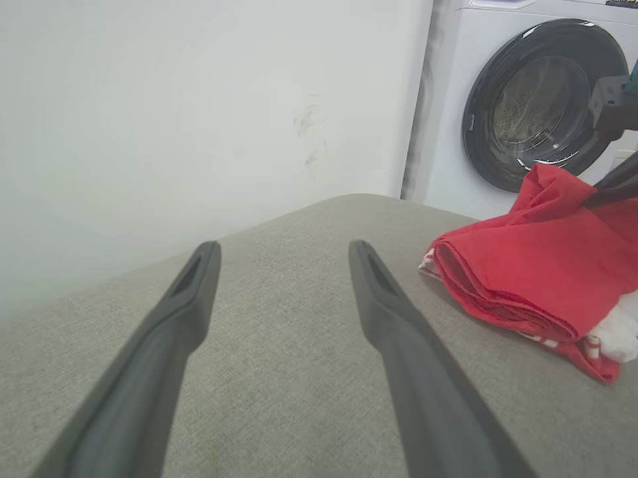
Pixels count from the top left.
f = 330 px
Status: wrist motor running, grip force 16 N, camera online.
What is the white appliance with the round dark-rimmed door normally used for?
Washing clothes
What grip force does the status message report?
The reported grip force is 16 N.
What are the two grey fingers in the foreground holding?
They are open and not holding anything.
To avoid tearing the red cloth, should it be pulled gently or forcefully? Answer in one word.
Gently
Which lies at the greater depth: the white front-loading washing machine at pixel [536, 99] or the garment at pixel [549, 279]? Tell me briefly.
The white front-loading washing machine is more distant.
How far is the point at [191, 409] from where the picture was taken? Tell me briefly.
I'd say 195 millimetres.
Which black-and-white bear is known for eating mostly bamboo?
The giant panda
